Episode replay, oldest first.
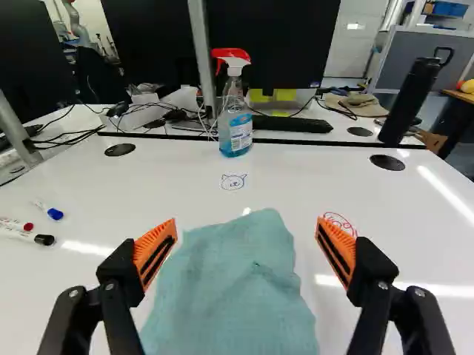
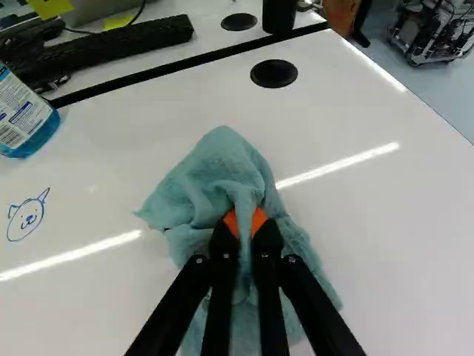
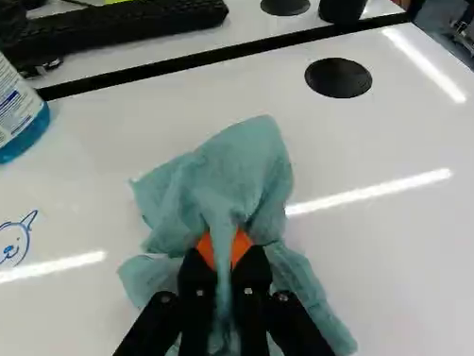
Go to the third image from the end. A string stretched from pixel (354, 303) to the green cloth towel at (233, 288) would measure 149mm.
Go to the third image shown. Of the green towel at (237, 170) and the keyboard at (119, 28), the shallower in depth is the green towel.
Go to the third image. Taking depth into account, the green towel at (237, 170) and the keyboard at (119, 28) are 380mm apart.
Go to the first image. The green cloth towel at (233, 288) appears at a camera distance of 226mm.
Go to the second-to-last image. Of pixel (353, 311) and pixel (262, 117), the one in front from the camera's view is pixel (353, 311).
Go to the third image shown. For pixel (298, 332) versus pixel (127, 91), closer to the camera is pixel (298, 332).
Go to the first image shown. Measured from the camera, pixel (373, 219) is 348mm away.
